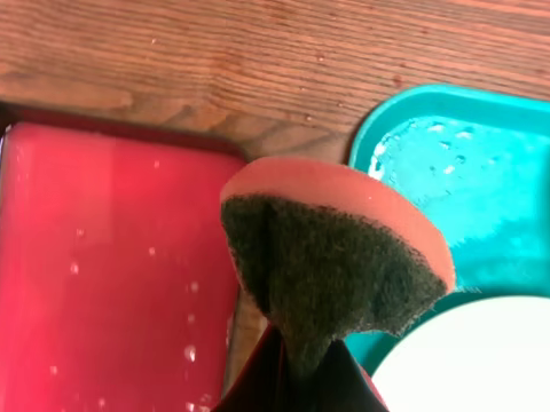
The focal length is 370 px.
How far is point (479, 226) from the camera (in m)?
0.226
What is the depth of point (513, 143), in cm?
22.2
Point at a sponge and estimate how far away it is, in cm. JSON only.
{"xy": [340, 252], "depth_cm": 7.7}
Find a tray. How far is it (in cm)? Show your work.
Position in the image: (478, 152)
Opposite edges: (472, 300), (482, 92)
Size in the image = √((482 − 472)² + (300 − 92)²) = 208 px
Actual size ≈ 12.4 cm
Distance = focal length × actual size / size in the image = 370 × 12.4 / 208 = 22.1 cm
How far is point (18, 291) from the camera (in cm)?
24.9
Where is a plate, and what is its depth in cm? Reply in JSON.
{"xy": [517, 354], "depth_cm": 22.5}
